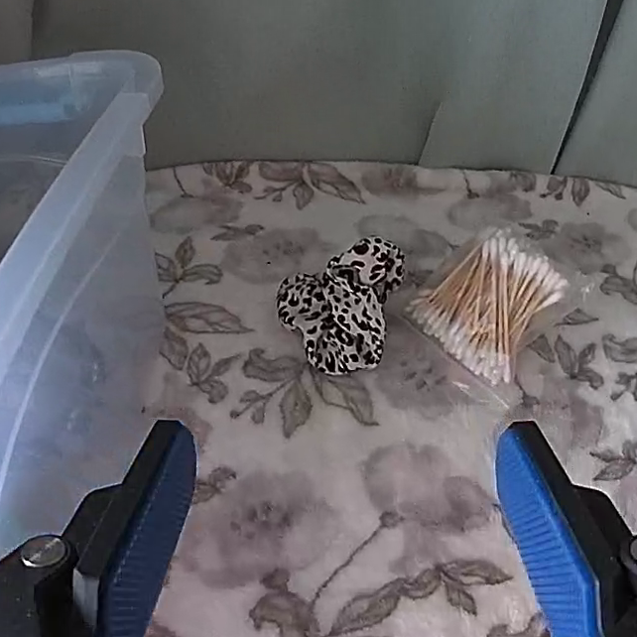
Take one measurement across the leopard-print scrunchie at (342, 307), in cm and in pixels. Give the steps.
Physical size ≈ 5.9 cm
Edge pixels: (328, 261), (381, 360)
Apparent size = √((381 - 328)² + (360 - 261)²) = 112 px
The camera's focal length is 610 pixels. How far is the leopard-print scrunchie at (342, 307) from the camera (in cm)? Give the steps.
Depth = focal length × physical size / apparent size = 610 × 5.9 / 112 = 32.1 cm
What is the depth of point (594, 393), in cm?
31.7
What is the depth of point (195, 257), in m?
0.400
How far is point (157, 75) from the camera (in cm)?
24.4
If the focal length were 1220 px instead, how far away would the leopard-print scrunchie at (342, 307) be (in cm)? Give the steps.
Depth = focal length × physical size / apparent size = 1220 × 5.9 / 112 = 64.3 cm
